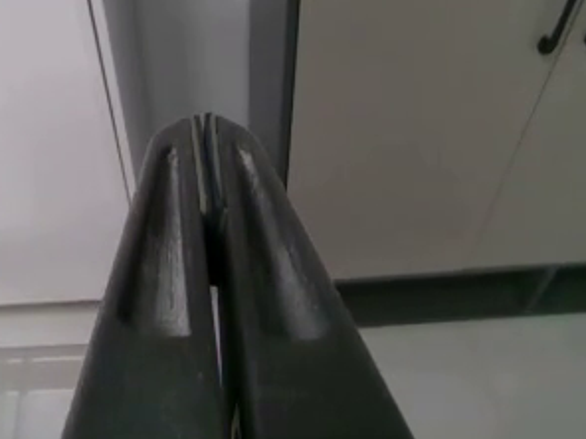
quick q: point (299, 97) farther from cam than point (4, 345)? Yes or no?
no
quick q: point (489, 143) farther from cam than point (521, 392)? Yes or no?
no
quick q: point (529, 153) farther from cam than point (18, 343)? Yes or no?
no
please estimate depth for point (448, 196)
about 1010 mm
how far is point (18, 343) from point (448, 196) in real life
about 763 mm
